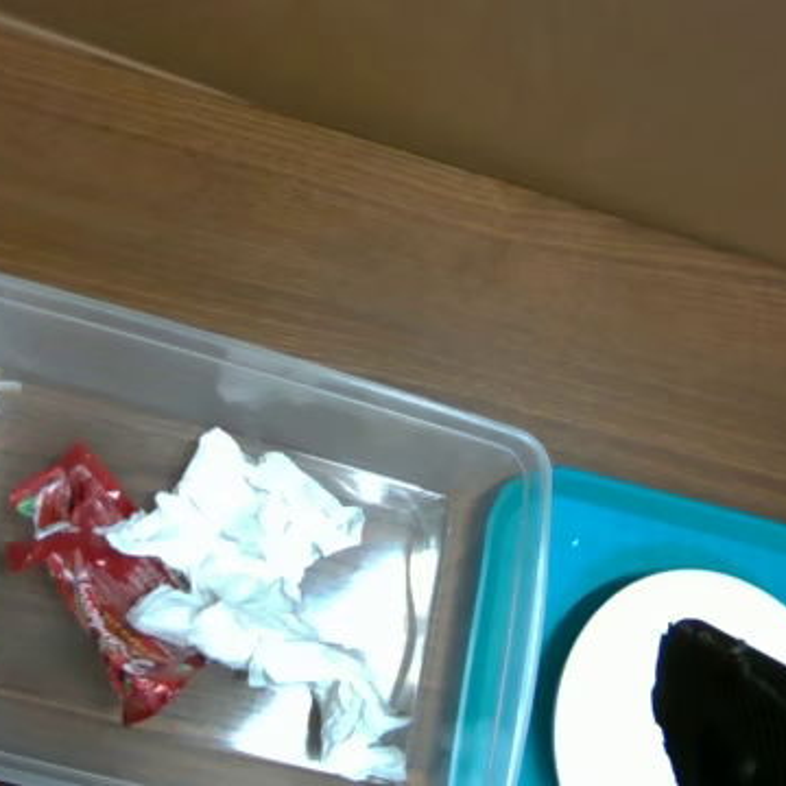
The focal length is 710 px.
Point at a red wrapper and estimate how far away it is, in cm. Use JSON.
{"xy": [73, 501], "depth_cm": 35.3}
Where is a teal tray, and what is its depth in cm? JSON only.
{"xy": [632, 531], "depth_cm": 43.3}
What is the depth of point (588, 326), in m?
0.480
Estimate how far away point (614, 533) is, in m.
0.430
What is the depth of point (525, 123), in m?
0.463
